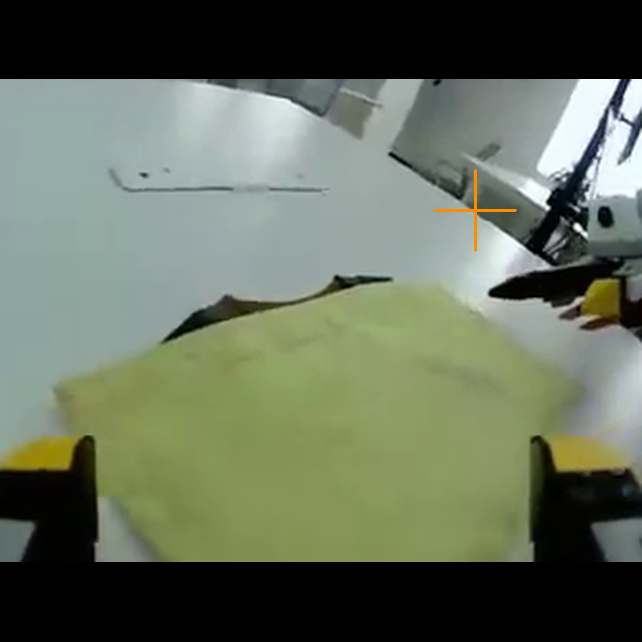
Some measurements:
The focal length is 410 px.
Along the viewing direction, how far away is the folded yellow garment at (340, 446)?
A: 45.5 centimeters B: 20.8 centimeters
B
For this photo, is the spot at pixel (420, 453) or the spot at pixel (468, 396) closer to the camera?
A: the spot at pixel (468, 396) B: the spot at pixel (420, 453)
B
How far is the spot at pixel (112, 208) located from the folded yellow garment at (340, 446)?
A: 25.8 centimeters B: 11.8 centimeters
A
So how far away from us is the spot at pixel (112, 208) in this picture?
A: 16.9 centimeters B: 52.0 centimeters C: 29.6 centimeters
C
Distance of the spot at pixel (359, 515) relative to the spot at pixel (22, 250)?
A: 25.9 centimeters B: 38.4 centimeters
A
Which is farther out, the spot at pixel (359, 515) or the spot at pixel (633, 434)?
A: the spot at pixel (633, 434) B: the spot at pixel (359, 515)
A
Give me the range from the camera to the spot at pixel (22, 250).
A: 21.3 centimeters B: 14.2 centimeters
A
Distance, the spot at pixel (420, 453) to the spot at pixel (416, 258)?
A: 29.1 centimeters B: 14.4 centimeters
A
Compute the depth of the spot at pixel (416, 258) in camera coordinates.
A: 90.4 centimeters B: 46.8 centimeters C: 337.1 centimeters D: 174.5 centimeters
B
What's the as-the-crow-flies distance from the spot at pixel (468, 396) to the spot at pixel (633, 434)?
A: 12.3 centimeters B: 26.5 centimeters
B
